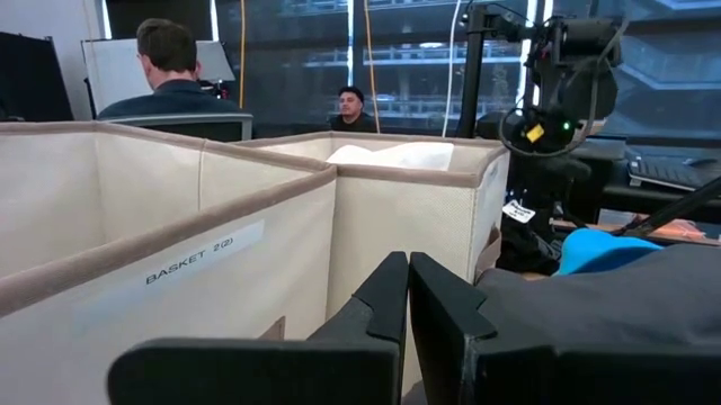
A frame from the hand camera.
Could you estimate how far the spot at column 169, row 227 is from the camera?
=> Maybe 0.14 m.
Can you tell me which is farther away, the spot at column 445, row 196 or the spot at column 29, row 23?
=> The spot at column 29, row 23 is more distant.
distance from the spot at column 76, row 259 to the spot at column 445, row 196?
=> That's roughly 0.21 m.
What's farther from the viewpoint: the spot at column 76, row 259 or the spot at column 498, row 80?
=> The spot at column 498, row 80 is further away.
What's the distance from my viewpoint to the spot at column 625, row 104?
=> About 2.23 m.
If I'm looking through this camera, how far away is the spot at column 393, row 29?
=> 2.46 m.
For the log: distance between the spot at column 169, row 227 and the spot at column 29, row 23?
=> 3.58 m or so.
